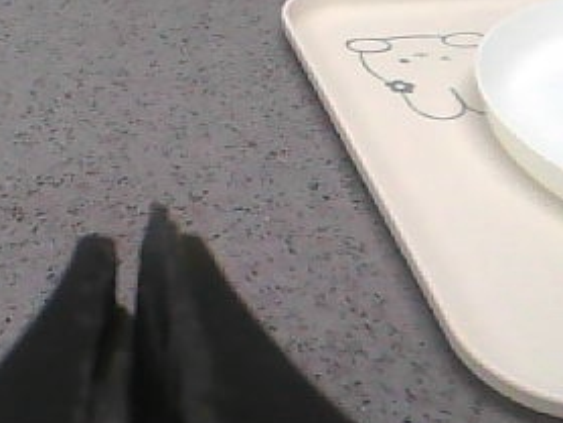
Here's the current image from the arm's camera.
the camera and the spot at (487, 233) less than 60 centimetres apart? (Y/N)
Y
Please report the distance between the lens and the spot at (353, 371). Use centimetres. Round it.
Maybe 31 centimetres.
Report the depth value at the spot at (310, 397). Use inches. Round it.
It's 3 inches away.
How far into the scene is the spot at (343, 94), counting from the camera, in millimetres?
Maybe 439 millimetres.
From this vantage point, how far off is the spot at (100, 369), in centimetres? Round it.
It's 9 centimetres away.
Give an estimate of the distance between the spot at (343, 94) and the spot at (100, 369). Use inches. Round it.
Estimated: 14 inches.
